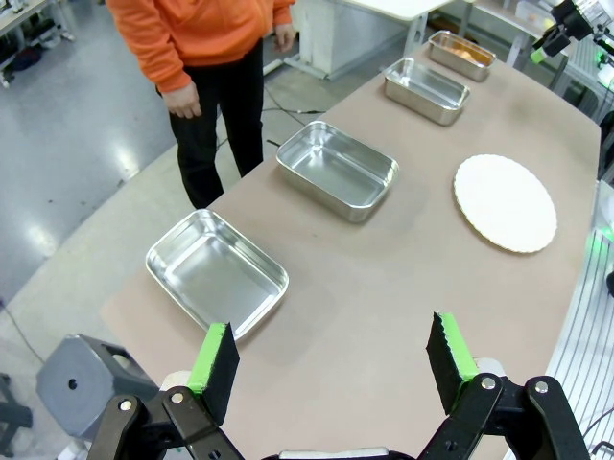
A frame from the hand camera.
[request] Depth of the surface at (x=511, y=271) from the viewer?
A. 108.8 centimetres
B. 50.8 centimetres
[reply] B
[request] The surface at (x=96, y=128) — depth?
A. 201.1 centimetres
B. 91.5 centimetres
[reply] A
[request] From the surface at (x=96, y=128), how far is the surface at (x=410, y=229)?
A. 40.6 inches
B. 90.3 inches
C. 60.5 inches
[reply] B
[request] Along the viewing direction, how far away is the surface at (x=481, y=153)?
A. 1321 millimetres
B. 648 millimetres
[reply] B
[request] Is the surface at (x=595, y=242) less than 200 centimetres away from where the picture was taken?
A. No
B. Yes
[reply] B
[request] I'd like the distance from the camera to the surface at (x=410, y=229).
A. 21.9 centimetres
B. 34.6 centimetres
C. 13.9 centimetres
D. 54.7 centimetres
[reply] D
